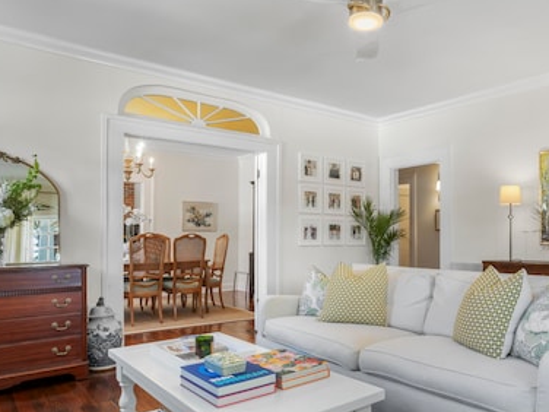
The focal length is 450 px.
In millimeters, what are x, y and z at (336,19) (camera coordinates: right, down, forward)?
(448, -1281, 3240)

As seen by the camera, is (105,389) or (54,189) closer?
(105,389)

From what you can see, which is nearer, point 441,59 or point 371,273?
point 371,273

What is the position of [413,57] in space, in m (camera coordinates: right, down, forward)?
(1.19, -1.24, 3.82)

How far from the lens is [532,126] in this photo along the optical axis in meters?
4.24

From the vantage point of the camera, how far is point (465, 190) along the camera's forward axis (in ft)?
15.8

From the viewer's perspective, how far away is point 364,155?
578 cm

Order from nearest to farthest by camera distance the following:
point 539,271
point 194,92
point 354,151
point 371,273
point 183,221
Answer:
point 371,273 < point 539,271 < point 194,92 < point 354,151 < point 183,221

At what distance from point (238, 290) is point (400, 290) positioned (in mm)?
5868

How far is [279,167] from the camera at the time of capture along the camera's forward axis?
5052mm

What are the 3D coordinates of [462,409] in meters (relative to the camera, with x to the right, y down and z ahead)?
(0.84, 0.91, 1.88)

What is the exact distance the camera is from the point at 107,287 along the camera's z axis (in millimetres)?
3987

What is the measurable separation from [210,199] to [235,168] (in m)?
0.80

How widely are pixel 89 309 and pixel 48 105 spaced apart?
1632 millimetres

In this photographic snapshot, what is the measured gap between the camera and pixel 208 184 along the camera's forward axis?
28.6ft

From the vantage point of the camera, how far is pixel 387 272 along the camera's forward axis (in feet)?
10.4

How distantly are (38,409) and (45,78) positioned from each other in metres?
2.47

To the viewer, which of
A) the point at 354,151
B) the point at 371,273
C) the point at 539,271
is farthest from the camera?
the point at 354,151

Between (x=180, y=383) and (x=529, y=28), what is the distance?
329 centimetres

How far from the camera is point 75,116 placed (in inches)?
156

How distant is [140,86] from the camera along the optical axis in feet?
14.2

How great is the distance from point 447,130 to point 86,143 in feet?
12.0

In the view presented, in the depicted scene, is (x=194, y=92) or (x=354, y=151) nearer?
(x=194, y=92)
